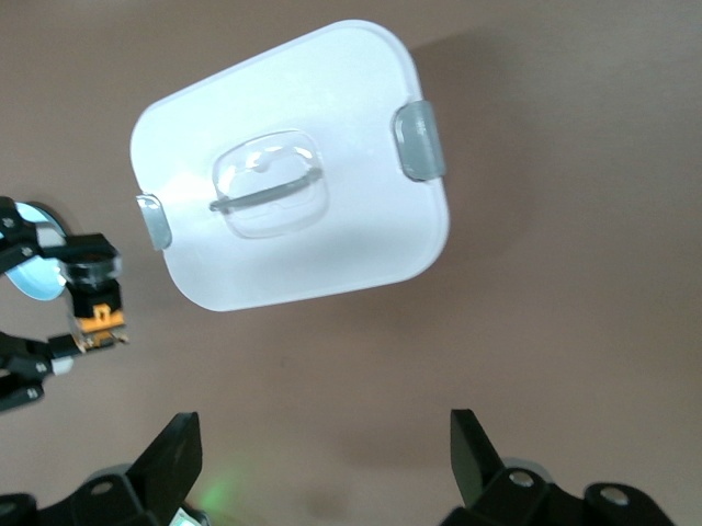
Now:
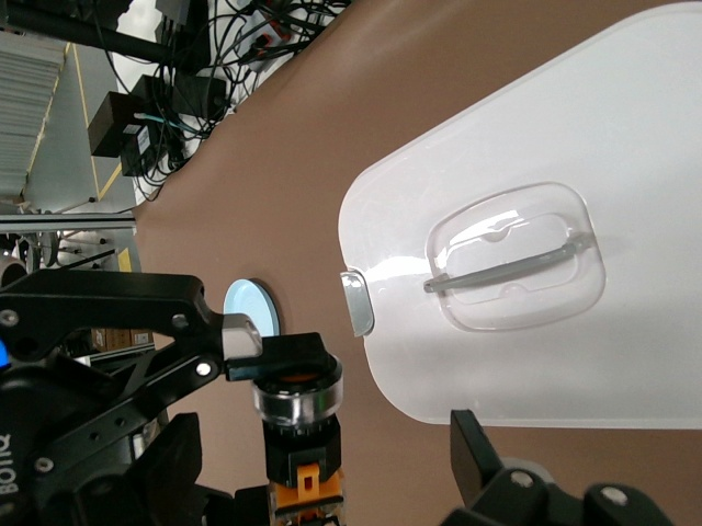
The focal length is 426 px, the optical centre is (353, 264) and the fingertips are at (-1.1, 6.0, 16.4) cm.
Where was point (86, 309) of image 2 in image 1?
out of view
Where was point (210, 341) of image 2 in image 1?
[29, 236]
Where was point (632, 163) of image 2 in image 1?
[342, 123]
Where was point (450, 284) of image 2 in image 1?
[229, 204]
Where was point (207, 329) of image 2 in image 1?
[27, 228]
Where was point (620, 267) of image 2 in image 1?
[337, 192]
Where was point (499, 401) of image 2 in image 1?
[269, 287]
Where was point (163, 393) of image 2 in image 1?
[3, 265]
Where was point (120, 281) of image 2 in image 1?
out of view
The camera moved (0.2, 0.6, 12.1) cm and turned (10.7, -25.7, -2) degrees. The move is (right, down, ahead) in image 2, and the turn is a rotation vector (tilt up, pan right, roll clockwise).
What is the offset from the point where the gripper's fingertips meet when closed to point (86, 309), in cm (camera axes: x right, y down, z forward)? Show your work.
Match in image 1: out of view, so can't triangulate
Estimated depth ≈ 14.9 cm
Right of the camera ≈ -9.5 cm
Down from the camera ≈ 1.6 cm
Offset = (right, down, depth) − fingertips = (-9.5, 1.6, 14.9) − (-1.1, 6.0, 16.4) = (-8.4, -4.4, -1.5) cm
Between the fingers? no
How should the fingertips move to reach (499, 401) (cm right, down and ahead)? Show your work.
Match in image 1: (269, 287)
Lens distortion: small
With the camera's turn undone = (269, 287) rotated by (-10.7, 25.7, 2) degrees = (462, 371)
Shift in x = 462 − 499 = -37 px
Pixels from centre = 462 − 353 = 109 px
Depth = (focal length × move right − pixels from centre × move ahead) ÷ shift = (426 × 0.2 − 109 × 12.1) ÷ (-37) = (85.2 − 1318.9) ÷ (-37) = -1233.7 ÷ (-37) = 33.3 cm
Right of the camera ≈ 11.5 cm
Down from the camera ≈ 10.8 cm
Offset = (right, down, depth) − fingertips = (11.5, 10.8, 33.3) − (-1.1, 6.0, 16.4) = (12.6, 4.8, 16.9) cm
Between the fingers? no
